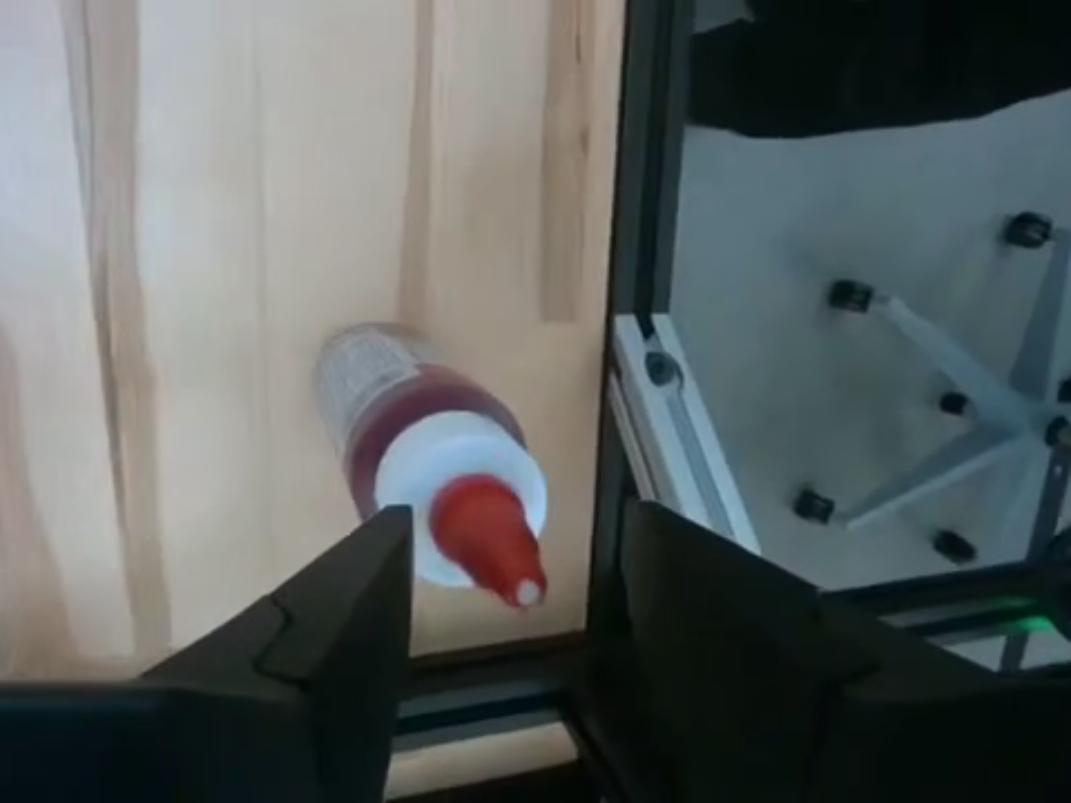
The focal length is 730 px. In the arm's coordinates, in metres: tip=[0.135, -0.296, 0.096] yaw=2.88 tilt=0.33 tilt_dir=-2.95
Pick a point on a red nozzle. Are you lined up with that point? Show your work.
Red nozzle: at (494, 536)
Spot straight below the gripper: (521, 527)
Error right in the image ≈ -0.004 m
Error up in the image ≈ -0.001 m
Image right, in the arm's axes = (cos(yaw), sin(yaw)) = (cos(2.88), sin(2.88)) = (-0.966, 0.259)
Image up, in the arm's axes = (-sin(yaw), cos(yaw)) = (-0.259, -0.966)
Move = error right × image right + error up × image up = -0.004 × (-0.966, 0.259) + (-0.001) × (-0.259, -0.966) = (0.004, 0.000) m
New position = tip + move = (0.135, -0.296) + (0.004, 0.000) = (0.139, -0.296) m
Distance to move = √(0.004² + 0.000²) = 0.004 m
Lined up (within 0.02 m)? 0.004 < 0.02, so yes
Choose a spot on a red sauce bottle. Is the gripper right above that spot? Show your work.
Red sauce bottle: at (413, 436)
Spot straight below the gripper: (521, 527)
Error right in the image ≈ -0.011 m
Error up in the image ≈ 0.010 m
Image right, in the arm's axes = (cos(yaw), sin(yaw)) = (cos(2.88), sin(2.88)) = (-0.966, 0.259)
Image up, in the arm's axes = (-sin(yaw), cos(yaw)) = (-0.259, -0.966)
Move = error right × image right + error up × image up = -0.011 × (-0.966, 0.259) + 0.010 × (-0.259, -0.966) = (0.008, -0.013) m
New position = tip + move = (0.135, -0.296) + (0.008, -0.013) = (0.143, -0.309) m
Distance to move = √(0.008² + (-0.013)²) = 0.015 m
Lined up (within 0.02 m)? 0.015 < 0.02, so yes
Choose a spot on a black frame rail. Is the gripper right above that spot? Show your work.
Black frame rail: at (643, 224)
Spot straight below the gripper: (521, 527)
Error right in the image ≈ 0.083 m
Error up in the image ≈ 0.051 m
Image right, in the arm's axes = (cos(yaw), sin(yaw)) = (cos(2.88), sin(2.88)) = (-0.966, 0.259)
Image up, in the arm's axes = (-sin(yaw), cos(yaw)) = (-0.259, -0.966)
Move = error right × image right + error up × image up = 0.083 × (-0.966, 0.259) + 0.051 × (-0.259, -0.966) = (-0.093, -0.028) m
New position = tip + move = (0.135, -0.296) + (-0.093, -0.028) = (0.042, -0.324) m
Distance to move = √((-0.093)² + (-0.028)²) = 0.097 m
Lined up (within 0.02 m)? 0.097 ≥ 0.02, so no
